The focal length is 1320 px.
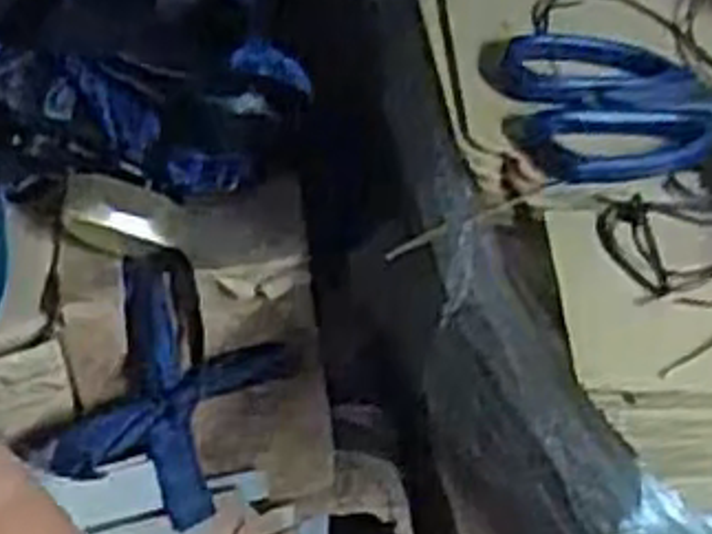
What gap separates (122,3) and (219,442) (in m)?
0.21

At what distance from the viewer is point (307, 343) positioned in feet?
1.90

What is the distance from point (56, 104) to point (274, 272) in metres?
0.12

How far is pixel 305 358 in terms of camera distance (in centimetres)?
58.3

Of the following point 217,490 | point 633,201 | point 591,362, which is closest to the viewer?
point 591,362

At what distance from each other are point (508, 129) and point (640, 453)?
0.14 meters

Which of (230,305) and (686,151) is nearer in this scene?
(686,151)

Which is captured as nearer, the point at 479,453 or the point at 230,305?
the point at 230,305

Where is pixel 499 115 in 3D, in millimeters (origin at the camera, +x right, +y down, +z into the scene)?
(54, -57, 499)

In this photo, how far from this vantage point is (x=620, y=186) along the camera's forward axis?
1.564 feet

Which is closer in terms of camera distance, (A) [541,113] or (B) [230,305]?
(A) [541,113]

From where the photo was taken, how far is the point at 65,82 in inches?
22.38

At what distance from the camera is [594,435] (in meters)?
0.43

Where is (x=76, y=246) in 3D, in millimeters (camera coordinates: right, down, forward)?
(-119, -9, 572)

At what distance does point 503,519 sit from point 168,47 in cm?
27.7

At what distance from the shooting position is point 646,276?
44.2 centimetres

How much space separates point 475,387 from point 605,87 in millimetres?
180

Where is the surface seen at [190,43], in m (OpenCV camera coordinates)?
(-0.069, -0.093, 0.557)

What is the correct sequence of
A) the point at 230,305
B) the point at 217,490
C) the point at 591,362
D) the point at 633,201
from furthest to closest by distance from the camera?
the point at 217,490 > the point at 230,305 > the point at 633,201 > the point at 591,362

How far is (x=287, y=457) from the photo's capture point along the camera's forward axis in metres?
0.64

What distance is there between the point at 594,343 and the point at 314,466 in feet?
0.82

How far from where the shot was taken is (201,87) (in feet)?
1.90

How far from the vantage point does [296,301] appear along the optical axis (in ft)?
1.86
